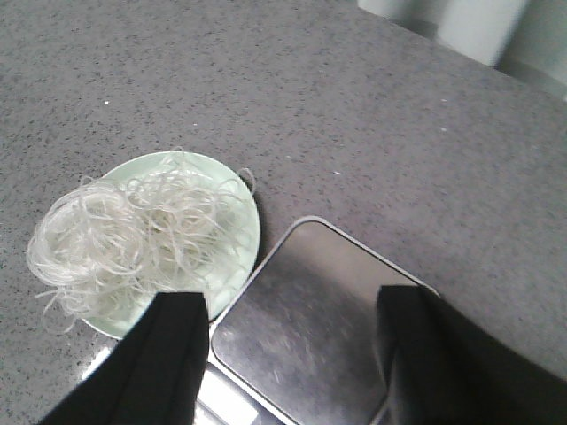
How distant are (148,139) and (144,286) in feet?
0.544

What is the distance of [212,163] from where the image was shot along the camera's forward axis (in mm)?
426

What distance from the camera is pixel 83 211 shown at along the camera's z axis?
1.209 feet

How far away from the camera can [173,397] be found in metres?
0.075

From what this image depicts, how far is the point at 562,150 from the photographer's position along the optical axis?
0.434 meters

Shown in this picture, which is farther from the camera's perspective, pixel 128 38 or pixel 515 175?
pixel 128 38

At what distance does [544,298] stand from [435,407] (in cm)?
36.7

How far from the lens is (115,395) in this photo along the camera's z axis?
7.4 cm

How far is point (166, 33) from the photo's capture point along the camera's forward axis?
0.519 meters

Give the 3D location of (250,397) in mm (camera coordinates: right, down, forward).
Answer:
(-23, 150, 339)

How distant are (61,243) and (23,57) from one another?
27.7 cm

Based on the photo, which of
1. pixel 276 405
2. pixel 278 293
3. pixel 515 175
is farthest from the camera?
pixel 515 175

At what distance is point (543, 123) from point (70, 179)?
485 millimetres

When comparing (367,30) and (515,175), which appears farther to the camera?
(367,30)

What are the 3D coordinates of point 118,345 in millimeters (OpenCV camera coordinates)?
(-33, 29, 89)

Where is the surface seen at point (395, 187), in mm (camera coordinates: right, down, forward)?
(112, -15, 426)

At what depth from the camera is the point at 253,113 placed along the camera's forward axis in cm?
46.8

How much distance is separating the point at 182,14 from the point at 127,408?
1.758 feet

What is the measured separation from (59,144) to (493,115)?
17.91 inches

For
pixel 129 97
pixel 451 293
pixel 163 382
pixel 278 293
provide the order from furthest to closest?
pixel 129 97 > pixel 451 293 > pixel 278 293 > pixel 163 382

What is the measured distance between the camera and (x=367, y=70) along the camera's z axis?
0.486 m

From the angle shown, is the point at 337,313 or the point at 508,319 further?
the point at 508,319

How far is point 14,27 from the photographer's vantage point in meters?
0.534
